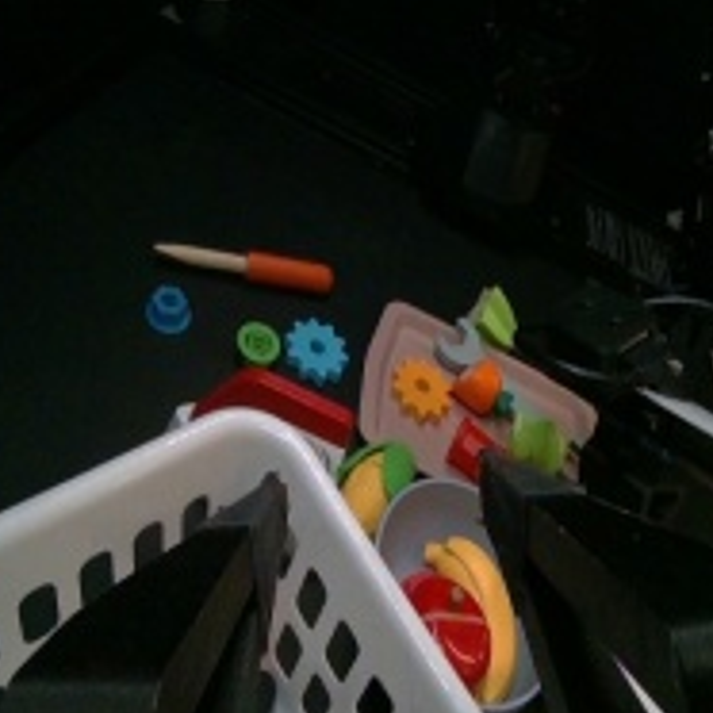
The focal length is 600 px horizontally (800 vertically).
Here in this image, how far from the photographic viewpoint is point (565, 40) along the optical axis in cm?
60.8

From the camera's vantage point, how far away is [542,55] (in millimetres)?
607

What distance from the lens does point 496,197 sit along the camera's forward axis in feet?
2.141

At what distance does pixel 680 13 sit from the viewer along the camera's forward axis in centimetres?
72.5

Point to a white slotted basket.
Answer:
(224,458)
